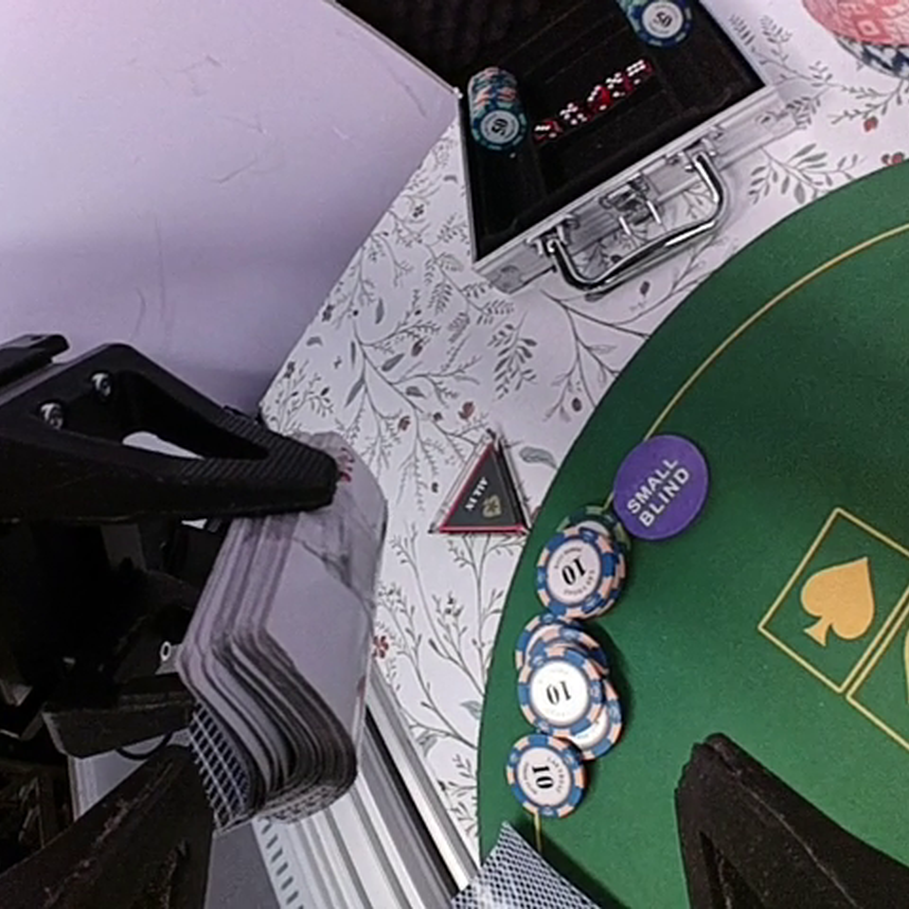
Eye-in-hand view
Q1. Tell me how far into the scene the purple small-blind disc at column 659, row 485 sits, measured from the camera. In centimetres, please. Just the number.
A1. 26.8

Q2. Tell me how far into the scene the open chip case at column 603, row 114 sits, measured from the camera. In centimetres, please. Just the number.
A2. 36.3

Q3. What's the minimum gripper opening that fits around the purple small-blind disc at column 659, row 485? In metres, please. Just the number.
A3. 0.046

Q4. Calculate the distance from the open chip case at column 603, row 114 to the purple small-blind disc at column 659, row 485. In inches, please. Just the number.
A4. 9.8

